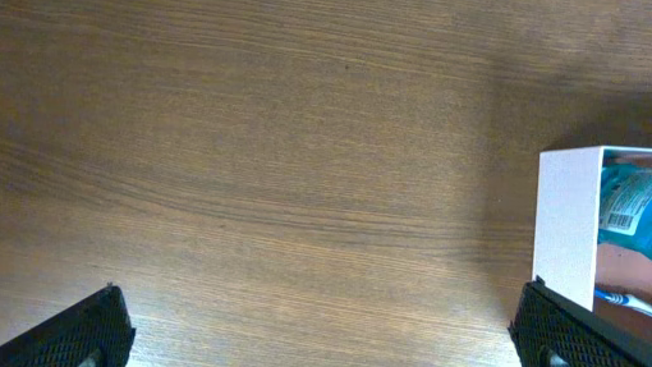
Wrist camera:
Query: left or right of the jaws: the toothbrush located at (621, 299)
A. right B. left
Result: A
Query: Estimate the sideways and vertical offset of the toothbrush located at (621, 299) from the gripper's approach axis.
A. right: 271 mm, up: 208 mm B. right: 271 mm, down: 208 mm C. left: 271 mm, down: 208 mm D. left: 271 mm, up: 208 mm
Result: B
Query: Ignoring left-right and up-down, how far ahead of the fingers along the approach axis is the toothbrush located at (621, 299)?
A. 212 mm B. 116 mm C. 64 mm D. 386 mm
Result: A
